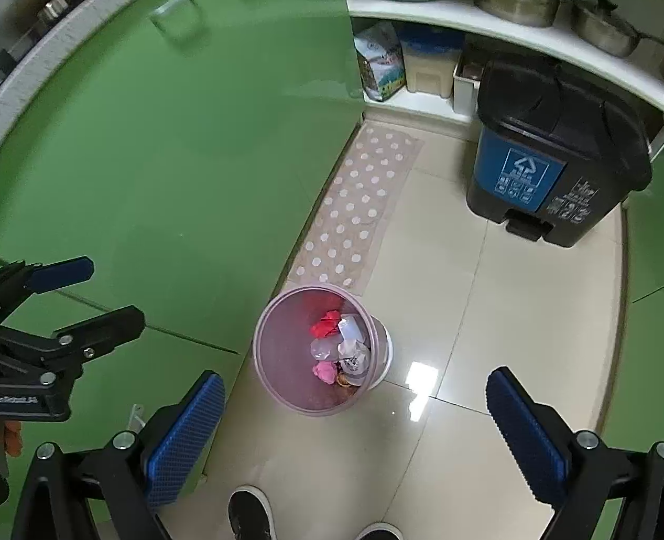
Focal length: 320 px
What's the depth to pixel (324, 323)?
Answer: 0.650 m
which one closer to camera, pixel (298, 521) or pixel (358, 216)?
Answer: pixel (298, 521)
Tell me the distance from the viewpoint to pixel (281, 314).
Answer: 0.556 m
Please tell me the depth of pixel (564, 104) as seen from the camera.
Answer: 0.472 m
